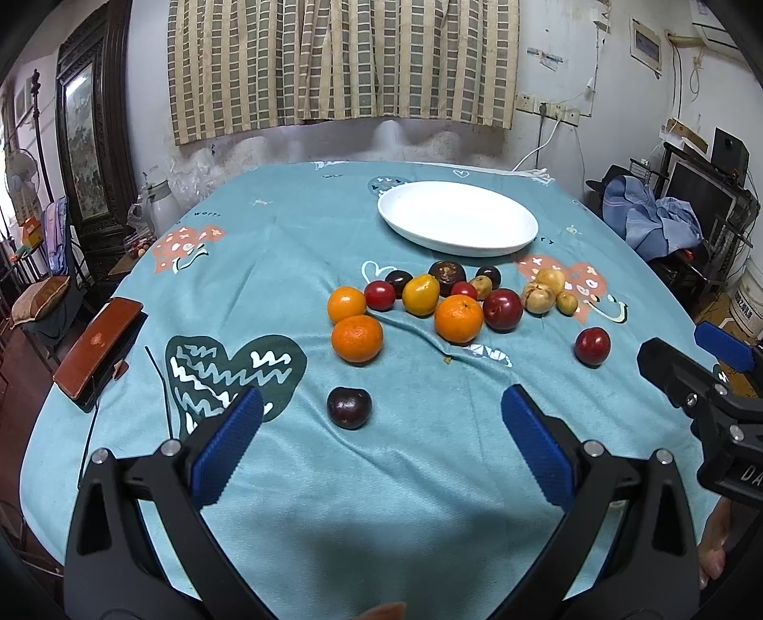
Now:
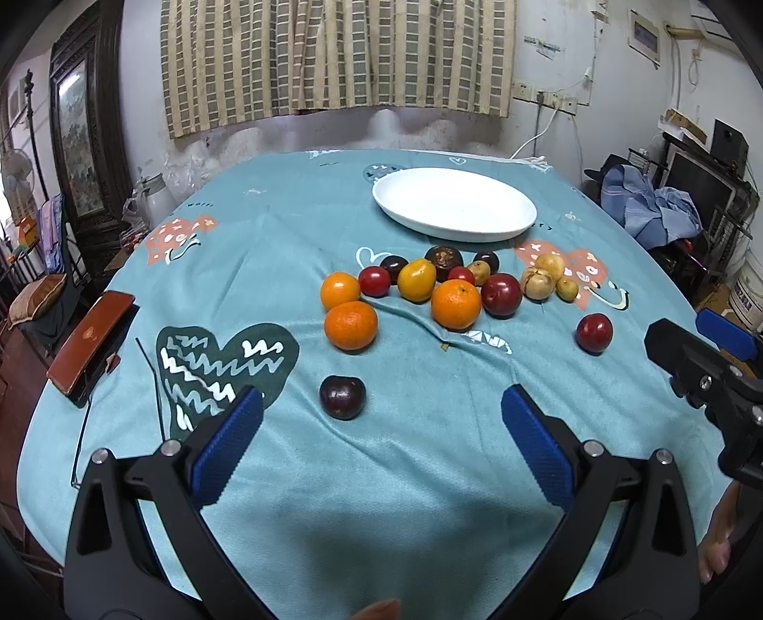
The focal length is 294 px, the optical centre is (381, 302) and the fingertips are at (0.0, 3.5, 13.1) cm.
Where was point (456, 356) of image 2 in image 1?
[458, 369]
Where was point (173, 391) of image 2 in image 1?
[183, 399]
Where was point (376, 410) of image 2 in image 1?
[381, 420]
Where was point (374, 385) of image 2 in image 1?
[379, 396]
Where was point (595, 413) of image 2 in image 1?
[591, 424]
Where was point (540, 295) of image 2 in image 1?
[540, 309]
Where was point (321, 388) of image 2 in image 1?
[329, 399]
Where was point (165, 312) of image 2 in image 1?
[173, 321]
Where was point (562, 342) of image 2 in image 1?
[561, 355]
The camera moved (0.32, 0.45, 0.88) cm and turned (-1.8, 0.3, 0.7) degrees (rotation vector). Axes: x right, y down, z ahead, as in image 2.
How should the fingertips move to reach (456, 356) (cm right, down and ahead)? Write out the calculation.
In image 1: (458, 369)
Lens distortion: small
Corrected for the turn = (458, 369) rotated by (1.8, -0.3, -0.7) degrees = (457, 358)
Parallax in y = 358 − 356 = 2 px, too small to triangulate
Depth by eye ≈ 23.9 cm
Right of the camera ≈ 6.4 cm
Down from the camera ≈ 4.6 cm
From the fingertips = (right, down, depth) − fingertips = (6.4, 4.6, 23.9) − (0.0, 3.5, 13.1) = (6.4, 1.1, 10.8) cm
Would closing now pinch that exact spot? no
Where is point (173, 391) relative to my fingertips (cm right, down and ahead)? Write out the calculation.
In image 1: (183, 399)
Lens distortion: too large to triangulate
Depth by eye ≈ 18.0 cm
Right of the camera ≈ -16.3 cm
Down from the camera ≈ 7.0 cm
From the fingertips = (right, down, depth) − fingertips = (-16.3, 7.0, 18.0) − (0.0, 3.5, 13.1) = (-16.3, 3.5, 4.9) cm
Would closing now pinch that exact spot? no
